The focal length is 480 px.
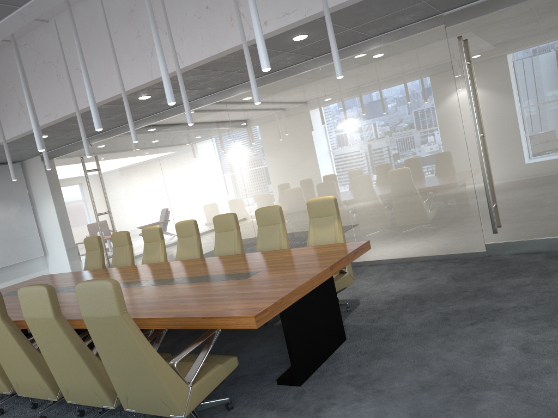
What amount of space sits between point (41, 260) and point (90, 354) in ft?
33.4

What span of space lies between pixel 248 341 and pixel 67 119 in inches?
209

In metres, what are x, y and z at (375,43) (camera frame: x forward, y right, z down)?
(7.25, 1.45, -2.48)

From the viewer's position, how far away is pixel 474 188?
6.93m

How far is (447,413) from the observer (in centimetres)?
333

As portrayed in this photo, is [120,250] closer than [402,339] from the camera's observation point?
No

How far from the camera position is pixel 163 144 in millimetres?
9909

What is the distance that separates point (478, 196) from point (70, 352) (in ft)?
18.5

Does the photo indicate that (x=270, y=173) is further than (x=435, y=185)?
Yes

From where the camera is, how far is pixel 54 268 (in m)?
12.8

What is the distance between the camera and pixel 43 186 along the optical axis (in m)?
12.4

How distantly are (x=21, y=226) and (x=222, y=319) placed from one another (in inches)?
418

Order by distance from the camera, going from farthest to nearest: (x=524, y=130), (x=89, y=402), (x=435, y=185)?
(x=435, y=185) > (x=524, y=130) > (x=89, y=402)

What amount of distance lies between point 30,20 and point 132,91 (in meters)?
3.38

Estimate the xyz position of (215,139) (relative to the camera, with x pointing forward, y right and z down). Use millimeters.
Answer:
(9194, -1208, -1322)

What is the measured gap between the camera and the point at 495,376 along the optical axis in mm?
3671

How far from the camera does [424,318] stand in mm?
5149

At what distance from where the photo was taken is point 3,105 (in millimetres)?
8854

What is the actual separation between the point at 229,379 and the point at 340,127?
4.57m

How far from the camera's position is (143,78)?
6.94 m

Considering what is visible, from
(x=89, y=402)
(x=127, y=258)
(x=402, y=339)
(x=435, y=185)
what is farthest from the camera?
(x=127, y=258)

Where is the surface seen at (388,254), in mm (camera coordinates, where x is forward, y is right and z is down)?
(7807, 1765, 744)

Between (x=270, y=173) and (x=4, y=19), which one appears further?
(x=270, y=173)
